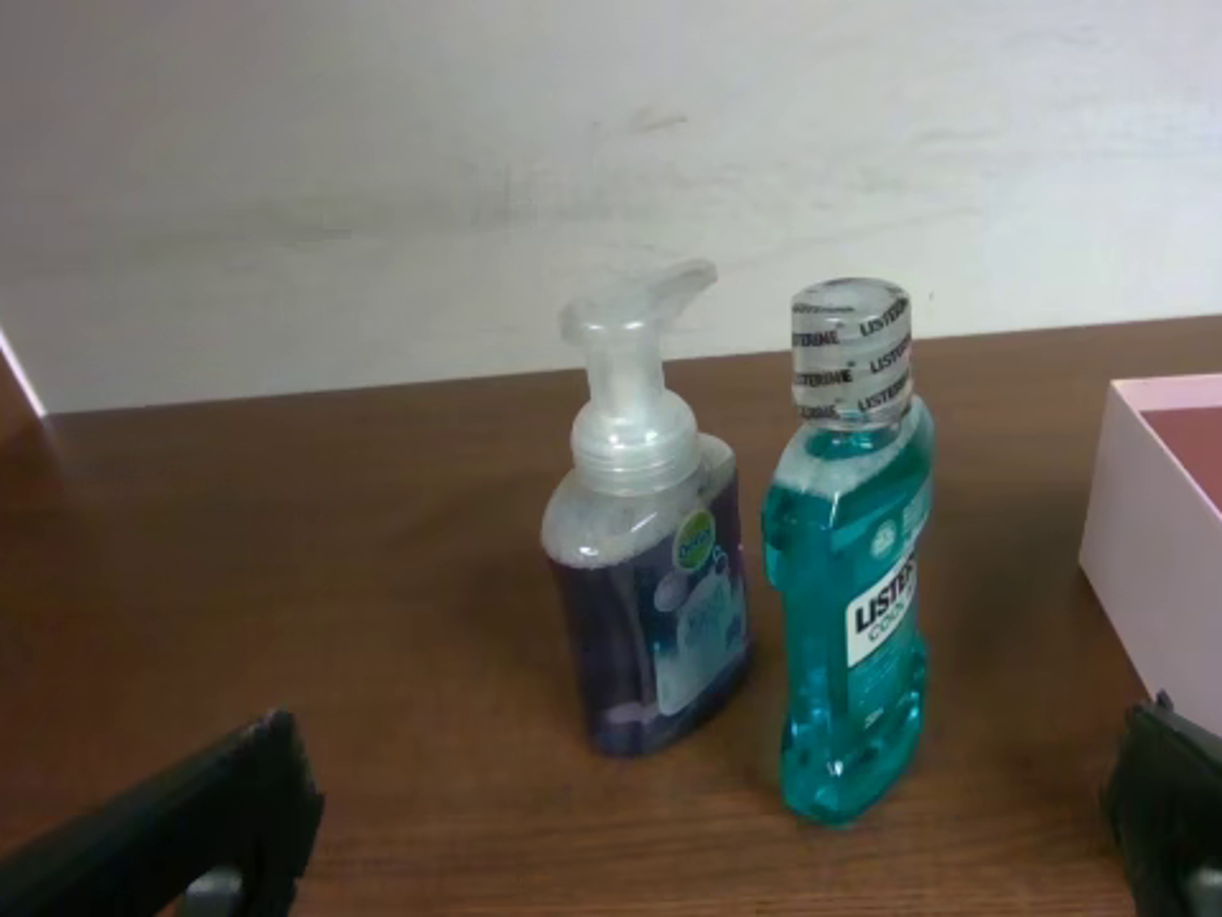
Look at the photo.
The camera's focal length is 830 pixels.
In the real world, how wide is the teal Listerine bottle located at (849,497)? [centimetres] Tell me briefly.
About 4 centimetres across.
How far away from the viewer does the teal Listerine bottle located at (849,497) sit? [centimetres] Tell me briefly.
21 centimetres or so.
